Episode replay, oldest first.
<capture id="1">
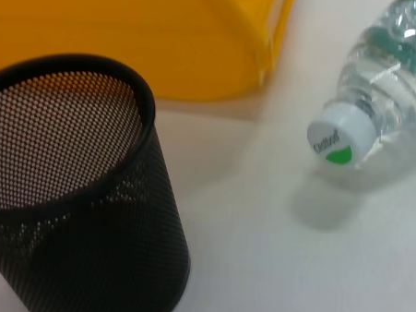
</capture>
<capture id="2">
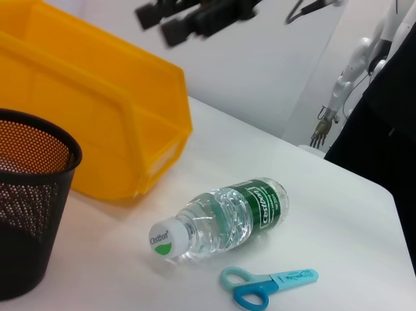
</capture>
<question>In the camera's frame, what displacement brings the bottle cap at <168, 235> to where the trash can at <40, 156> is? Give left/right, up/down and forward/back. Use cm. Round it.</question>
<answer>8 centimeters to the left; 6 centimeters up; 5 centimeters back</answer>
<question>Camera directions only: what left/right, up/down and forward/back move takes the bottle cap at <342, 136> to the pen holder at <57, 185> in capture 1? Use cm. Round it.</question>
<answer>13 centimeters to the left; 2 centimeters down; 2 centimeters back</answer>
